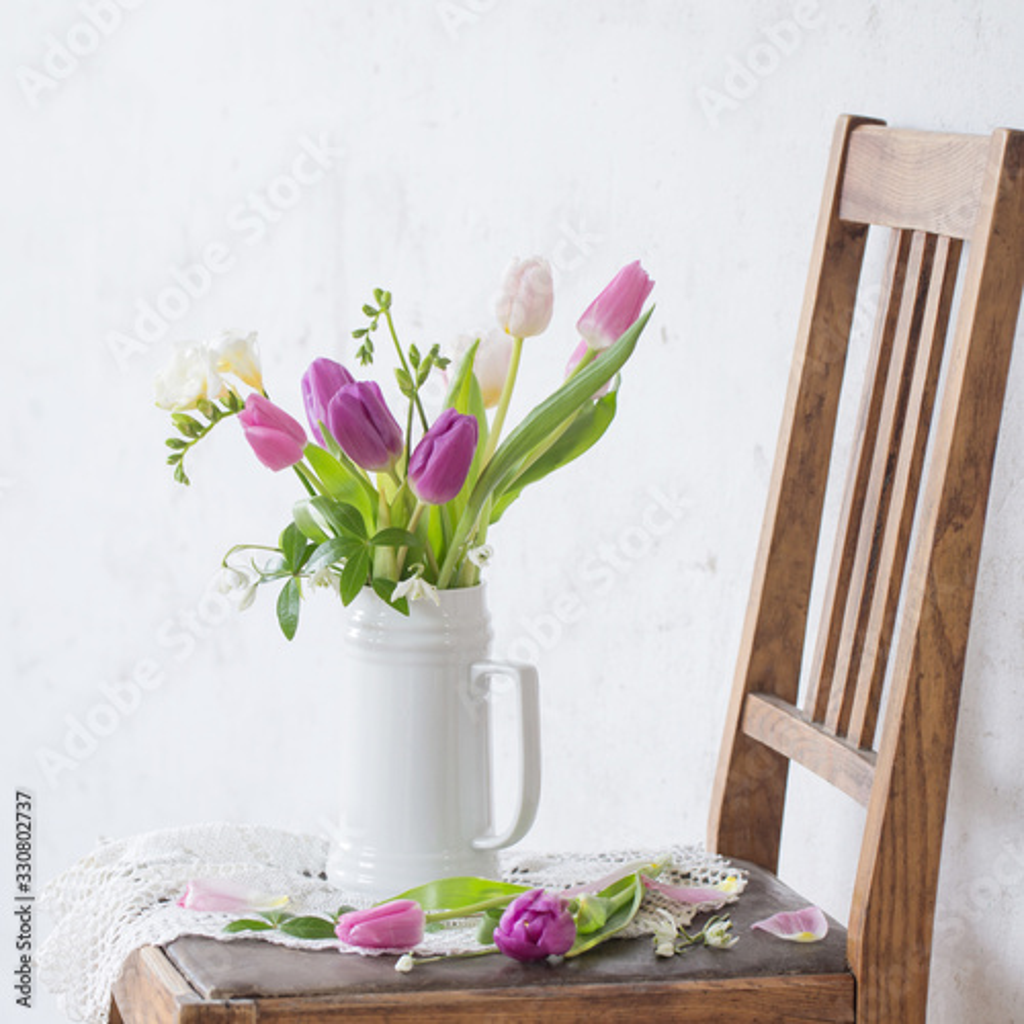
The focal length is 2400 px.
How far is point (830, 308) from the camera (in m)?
1.535
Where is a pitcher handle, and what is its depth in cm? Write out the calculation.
Pixel: (527, 746)
Endpoints: (517, 662), (519, 840)
Span in pixels = √((519 - 517)² + (840 - 662)²) = 178 px
Actual span ≈ 10.5 cm
Depth = focal length · actual span / span in pixels = 2400 · 10.5 / 178 = 141.6 cm
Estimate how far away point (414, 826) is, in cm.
140.0
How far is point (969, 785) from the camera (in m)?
1.508
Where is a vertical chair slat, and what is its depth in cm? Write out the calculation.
Pixel: (906, 496)
Endpoints: (861, 746), (951, 242)
Span in pixels = √((951 - 861)² + (746 - 242)²) = 512 px
Actual span ≈ 30.9 cm
Depth = focal length · actual span / span in pixels = 2400 · 30.9 / 512 = 144.8 cm
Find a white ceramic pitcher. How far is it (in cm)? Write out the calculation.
Pixel: (422, 746)
Endpoints: (410, 885), (443, 590)
Span in pixels = √((443 - 410)² + (885 - 590)²) = 297 px
Actual span ≈ 17.3 cm
Depth = focal length · actual span / span in pixels = 2400 · 17.3 / 297 = 139.8 cm
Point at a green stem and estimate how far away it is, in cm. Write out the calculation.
Pixel: (502, 402)
Endpoints: (482, 470), (521, 338)
Span in pixels = √((521 - 482)² + (470 - 338)²) = 138 px
Actual span ≈ 8.0 cm
Depth = focal length · actual span / span in pixels = 2400 · 8.0 / 138 = 139.1 cm
